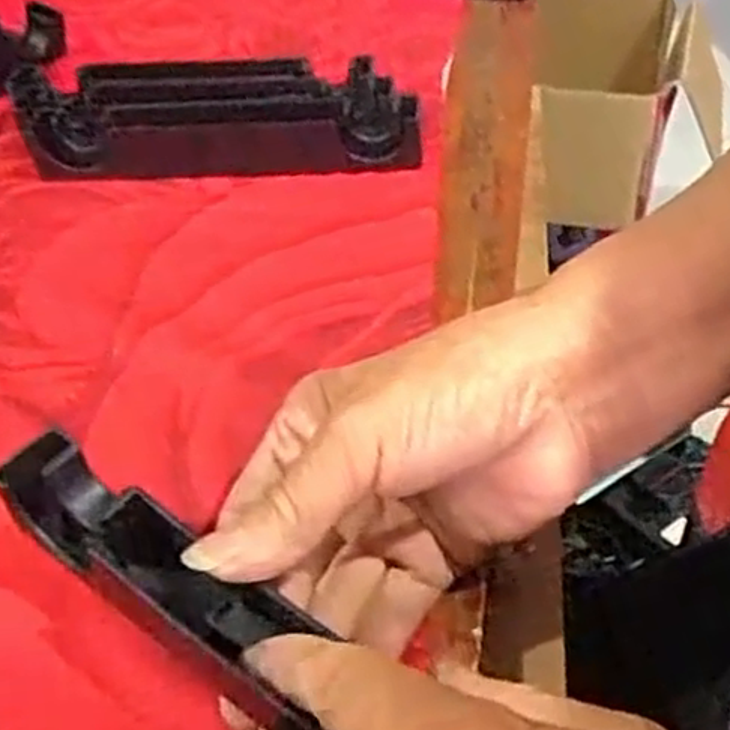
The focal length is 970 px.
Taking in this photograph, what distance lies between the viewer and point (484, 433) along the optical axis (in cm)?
26.6

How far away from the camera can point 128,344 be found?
0.413 meters

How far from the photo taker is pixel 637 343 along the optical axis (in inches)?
11.15

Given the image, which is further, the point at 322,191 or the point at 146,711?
the point at 322,191

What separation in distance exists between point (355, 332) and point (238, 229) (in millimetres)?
93

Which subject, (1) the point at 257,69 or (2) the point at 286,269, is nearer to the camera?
(2) the point at 286,269

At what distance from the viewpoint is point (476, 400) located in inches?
10.49

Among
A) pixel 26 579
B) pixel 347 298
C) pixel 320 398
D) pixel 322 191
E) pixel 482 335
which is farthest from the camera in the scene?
pixel 322 191

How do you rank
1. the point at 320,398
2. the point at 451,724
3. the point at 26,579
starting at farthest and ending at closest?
1. the point at 26,579
2. the point at 320,398
3. the point at 451,724

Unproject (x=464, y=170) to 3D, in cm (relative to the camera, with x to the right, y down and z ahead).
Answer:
(5.0, -9.8, 48.1)

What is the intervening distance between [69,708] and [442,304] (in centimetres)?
20.6

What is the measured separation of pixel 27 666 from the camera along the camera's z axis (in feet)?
1.023

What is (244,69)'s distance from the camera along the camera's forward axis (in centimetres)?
51.1

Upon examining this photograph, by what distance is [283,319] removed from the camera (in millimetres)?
414

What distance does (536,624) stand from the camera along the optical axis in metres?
0.326

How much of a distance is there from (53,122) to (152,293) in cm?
12.9

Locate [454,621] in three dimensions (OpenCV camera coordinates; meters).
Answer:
(0.029, 0.081, 0.312)

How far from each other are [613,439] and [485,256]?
0.167 meters

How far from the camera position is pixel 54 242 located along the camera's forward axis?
468mm

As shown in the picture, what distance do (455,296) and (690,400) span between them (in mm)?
140

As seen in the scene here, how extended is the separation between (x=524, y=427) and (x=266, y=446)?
0.084 m

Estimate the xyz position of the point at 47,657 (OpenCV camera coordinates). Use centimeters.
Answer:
(-9.8, 9.0, 31.2)

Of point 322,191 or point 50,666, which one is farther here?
point 322,191
